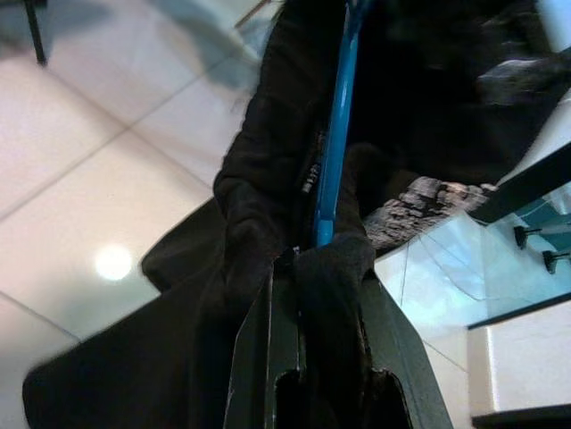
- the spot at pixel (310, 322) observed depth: 2.7in
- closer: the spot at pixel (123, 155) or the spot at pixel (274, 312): the spot at pixel (274, 312)
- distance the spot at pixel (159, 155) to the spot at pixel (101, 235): 11.8in
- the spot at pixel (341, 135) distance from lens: 4.4in
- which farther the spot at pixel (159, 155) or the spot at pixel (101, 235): the spot at pixel (159, 155)
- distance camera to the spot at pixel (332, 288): 2.8in
